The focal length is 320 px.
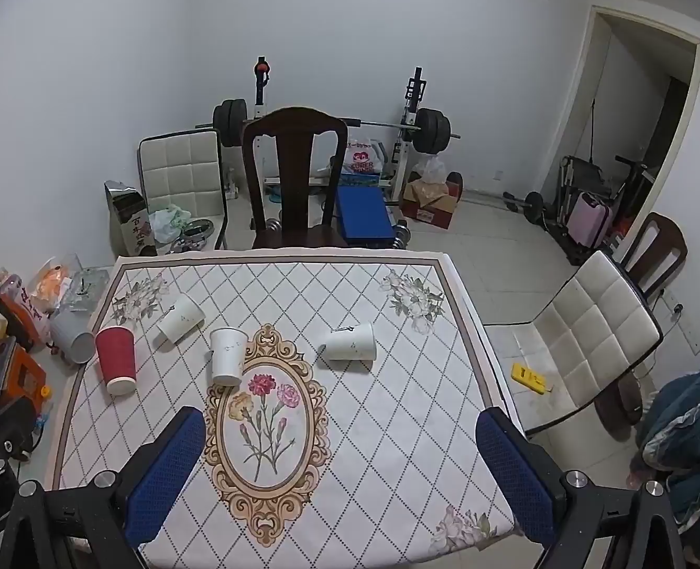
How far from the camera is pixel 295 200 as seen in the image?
131.7 centimetres

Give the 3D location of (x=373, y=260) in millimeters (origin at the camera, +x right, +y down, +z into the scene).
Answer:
(58, -59, 797)

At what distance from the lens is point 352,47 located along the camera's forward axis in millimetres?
1721

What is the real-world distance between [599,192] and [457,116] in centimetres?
155.7

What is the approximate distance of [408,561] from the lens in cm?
33.7

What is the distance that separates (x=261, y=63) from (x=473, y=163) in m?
1.856

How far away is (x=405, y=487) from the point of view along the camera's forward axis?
0.425m

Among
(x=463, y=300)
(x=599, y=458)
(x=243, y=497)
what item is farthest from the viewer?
(x=599, y=458)

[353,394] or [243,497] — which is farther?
[353,394]

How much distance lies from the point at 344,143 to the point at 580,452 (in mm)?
1809

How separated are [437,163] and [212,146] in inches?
57.86

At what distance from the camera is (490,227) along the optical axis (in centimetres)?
240.9

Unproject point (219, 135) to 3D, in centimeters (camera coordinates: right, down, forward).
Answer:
(-55.3, -65.7, 120.7)

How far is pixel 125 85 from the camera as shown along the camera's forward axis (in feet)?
2.987

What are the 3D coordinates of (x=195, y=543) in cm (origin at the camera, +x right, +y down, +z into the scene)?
(-22.7, 37.2, 31.6)

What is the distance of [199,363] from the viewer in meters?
0.542

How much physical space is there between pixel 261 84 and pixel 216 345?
70.78 inches

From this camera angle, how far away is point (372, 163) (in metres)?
2.050

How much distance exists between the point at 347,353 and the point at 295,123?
3.194ft

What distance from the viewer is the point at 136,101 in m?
1.041

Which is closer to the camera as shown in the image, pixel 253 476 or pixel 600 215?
pixel 253 476

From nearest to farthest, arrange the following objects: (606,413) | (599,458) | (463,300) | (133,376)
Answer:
(133,376)
(463,300)
(599,458)
(606,413)

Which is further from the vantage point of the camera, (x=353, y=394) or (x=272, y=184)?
(x=272, y=184)
